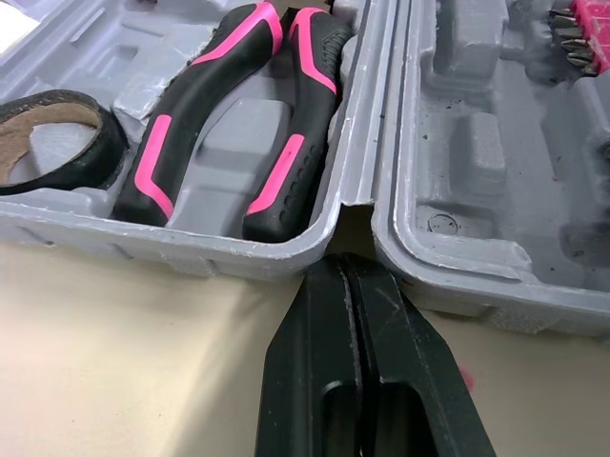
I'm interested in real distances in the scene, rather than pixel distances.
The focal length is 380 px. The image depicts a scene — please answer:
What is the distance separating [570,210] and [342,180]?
0.065 meters

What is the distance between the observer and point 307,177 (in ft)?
0.303

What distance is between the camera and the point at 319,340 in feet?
0.201

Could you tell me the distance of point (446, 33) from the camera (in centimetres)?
12.9

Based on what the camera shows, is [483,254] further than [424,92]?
No

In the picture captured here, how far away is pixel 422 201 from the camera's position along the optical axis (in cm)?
10.4

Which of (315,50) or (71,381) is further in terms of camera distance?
(315,50)

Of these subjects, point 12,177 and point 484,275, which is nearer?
point 484,275

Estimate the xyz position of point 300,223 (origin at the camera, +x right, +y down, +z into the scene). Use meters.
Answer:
(-0.002, -0.002, 0.090)

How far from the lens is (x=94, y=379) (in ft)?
0.280

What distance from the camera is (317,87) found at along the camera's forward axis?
0.106 metres

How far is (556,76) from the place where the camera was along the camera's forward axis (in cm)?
12.4

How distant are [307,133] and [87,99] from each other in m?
0.069

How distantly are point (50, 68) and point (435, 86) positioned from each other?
0.130 metres

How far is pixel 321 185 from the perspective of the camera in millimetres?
88

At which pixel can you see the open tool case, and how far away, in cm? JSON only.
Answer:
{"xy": [191, 252], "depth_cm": 8.1}

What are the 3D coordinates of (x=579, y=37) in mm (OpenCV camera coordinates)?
(94, -68, 128)

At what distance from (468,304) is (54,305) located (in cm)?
10.0
